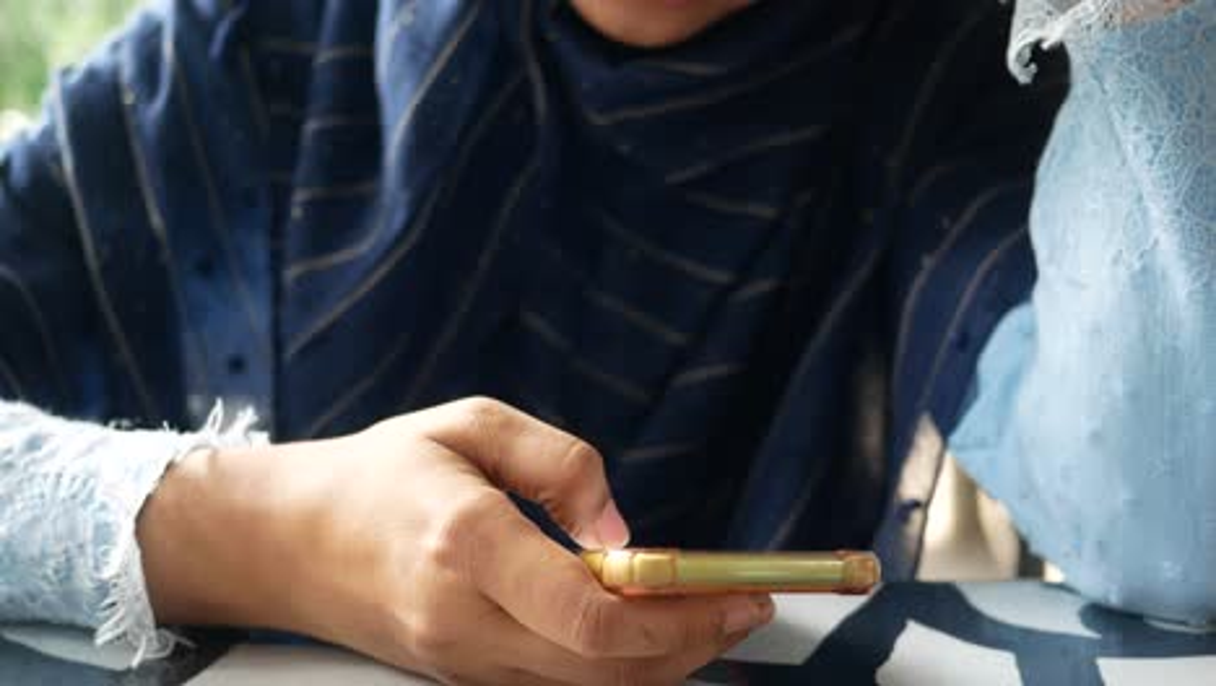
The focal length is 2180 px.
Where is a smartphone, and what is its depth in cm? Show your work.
Pixel: (731, 572)
Endpoints: (588, 567), (879, 572)
Apparent size = sqrt((879 - 588)**2 + (572 - 567)**2) = 291 px
Actual size ~ 8.0 cm
Distance = focal length * actual size / apparent size = 2180 * 8.0 / 291 = 59.9 cm
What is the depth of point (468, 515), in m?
0.638
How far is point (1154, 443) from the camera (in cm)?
71.9
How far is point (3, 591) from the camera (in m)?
0.711
